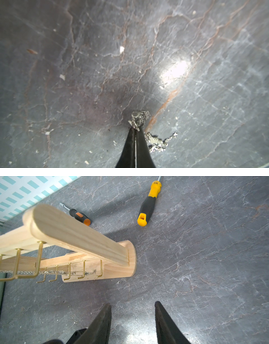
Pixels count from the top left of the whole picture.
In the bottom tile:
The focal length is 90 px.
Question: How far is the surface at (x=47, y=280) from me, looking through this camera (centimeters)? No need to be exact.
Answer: It's 35 cm away.

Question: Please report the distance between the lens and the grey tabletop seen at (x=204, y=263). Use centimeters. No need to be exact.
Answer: 20 cm from the camera.

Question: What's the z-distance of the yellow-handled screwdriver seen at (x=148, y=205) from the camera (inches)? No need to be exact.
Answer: Close to 9 in.

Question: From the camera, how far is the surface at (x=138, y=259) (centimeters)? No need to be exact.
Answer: It's 24 cm away.

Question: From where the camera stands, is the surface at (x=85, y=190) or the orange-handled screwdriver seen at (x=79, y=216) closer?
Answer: The orange-handled screwdriver seen at (x=79, y=216) is the nearer one.

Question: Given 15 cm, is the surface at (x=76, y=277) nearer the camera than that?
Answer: no

